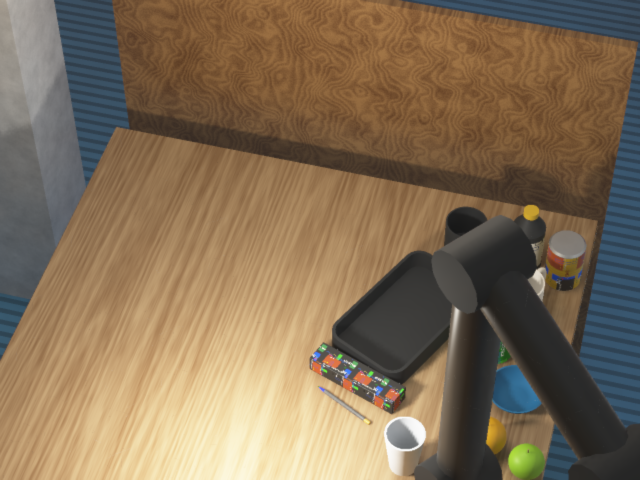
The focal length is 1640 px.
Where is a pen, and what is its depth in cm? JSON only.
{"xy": [346, 406], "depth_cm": 312.0}
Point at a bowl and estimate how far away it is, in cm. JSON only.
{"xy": [514, 391], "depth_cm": 314.4}
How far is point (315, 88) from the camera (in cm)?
349.4
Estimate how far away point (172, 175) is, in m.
3.526
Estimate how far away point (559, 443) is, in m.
4.068
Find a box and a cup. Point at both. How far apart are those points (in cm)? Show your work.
Box: at (357, 378), depth: about 312.7 cm
Cup: at (404, 444), depth: about 303.9 cm
Gap in the image plane: about 14.3 cm
Depth gap = 312.7 - 303.9 = 8.8 cm
Straight-line distance = sqrt(gap in the image plane^2 + depth gap^2) = sqrt(14.3^2 + 8.8^2) = 16.8 cm
